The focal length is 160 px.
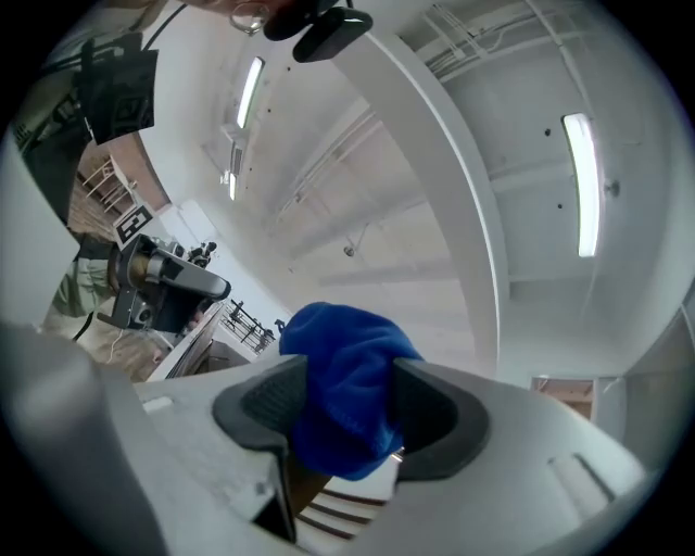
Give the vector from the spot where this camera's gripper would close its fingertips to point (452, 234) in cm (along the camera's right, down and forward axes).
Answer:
(54.5, -27.2, 64.2)

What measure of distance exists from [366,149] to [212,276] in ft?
8.387

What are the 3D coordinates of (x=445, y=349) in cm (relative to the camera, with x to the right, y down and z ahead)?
(248.0, 184.1, 359.5)

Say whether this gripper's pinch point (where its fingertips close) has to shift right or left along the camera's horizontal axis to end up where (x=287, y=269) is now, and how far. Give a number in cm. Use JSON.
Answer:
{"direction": "left", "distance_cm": 212.6}

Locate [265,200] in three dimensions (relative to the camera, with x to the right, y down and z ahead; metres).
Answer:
(-2.268, -2.104, 4.022)

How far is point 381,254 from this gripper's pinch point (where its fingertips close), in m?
3.236

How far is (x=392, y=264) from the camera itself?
3236 millimetres

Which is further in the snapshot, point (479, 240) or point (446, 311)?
point (446, 311)

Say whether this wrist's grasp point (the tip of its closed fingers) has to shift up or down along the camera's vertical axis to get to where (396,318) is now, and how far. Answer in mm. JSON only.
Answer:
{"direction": "down", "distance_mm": 1092}

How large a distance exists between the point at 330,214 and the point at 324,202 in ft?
0.892

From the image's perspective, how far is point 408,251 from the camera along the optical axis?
2798 millimetres

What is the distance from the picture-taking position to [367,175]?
7.365 feet

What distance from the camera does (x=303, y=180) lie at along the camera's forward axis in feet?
9.389

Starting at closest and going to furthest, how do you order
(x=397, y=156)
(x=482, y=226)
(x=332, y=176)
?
(x=482, y=226) → (x=397, y=156) → (x=332, y=176)

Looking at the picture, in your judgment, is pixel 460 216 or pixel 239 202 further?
pixel 239 202

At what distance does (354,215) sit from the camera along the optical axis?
2.945 meters

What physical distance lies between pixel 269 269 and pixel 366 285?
3.521 metres

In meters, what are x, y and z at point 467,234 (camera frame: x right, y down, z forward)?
(0.596, -0.212, 0.699)

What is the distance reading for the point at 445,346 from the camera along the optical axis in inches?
140.18

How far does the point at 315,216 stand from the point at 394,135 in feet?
10.342

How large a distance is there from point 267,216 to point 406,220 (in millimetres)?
4056

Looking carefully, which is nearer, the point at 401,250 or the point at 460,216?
the point at 460,216

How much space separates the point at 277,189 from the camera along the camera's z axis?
135.88 inches

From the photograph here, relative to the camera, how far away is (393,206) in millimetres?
2401

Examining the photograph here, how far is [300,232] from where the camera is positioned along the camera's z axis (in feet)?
13.985

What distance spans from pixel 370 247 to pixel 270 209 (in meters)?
3.060

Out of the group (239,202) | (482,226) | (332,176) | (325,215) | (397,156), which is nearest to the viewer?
(482,226)
